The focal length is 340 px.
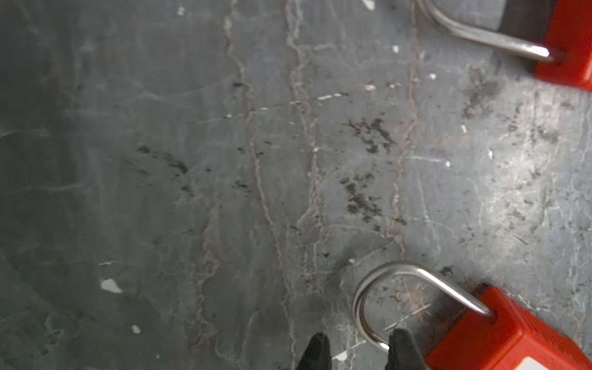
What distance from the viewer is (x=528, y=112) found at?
0.087 metres

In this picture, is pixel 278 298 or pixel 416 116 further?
pixel 278 298

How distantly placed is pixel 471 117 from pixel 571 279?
0.068 m

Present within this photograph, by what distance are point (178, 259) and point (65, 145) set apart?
0.139 ft

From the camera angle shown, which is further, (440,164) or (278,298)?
(278,298)

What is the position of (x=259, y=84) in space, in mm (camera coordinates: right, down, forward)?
(-9, -26, 94)

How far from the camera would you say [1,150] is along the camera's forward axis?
10.9 centimetres

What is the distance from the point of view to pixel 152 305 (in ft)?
0.400

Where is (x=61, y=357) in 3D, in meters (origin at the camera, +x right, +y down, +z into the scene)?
(-0.075, 0.053, 0.132)

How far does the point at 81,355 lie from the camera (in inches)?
5.17

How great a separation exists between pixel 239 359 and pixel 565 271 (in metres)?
0.116

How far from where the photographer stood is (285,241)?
0.109 metres

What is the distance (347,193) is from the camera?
0.333ft

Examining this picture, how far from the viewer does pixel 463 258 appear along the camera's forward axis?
105mm

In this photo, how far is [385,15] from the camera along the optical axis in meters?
0.084

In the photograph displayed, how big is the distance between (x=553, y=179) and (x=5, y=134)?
157 mm

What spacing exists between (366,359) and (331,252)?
0.141 feet

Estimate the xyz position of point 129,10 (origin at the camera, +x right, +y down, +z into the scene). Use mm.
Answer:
(-40, -41, 92)

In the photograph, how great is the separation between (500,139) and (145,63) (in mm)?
100

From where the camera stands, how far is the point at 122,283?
120mm
